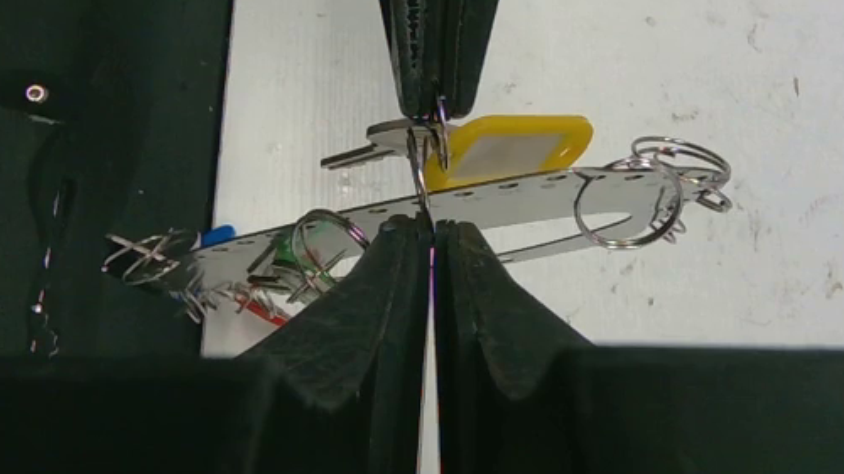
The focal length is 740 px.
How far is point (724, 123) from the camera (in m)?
0.435
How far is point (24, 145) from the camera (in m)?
0.302
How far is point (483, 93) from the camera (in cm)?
38.6
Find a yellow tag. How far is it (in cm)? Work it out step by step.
Pixel: (502, 145)
Opposite edges: (502, 115), (512, 175)
Size in pixels = √((512 - 502)² + (175 - 115)²) = 61 px
Actual size ≈ 1.3 cm
Distance from the camera = focal length × actual size / size in pixels = 740 × 1.3 / 61 = 15.8 cm
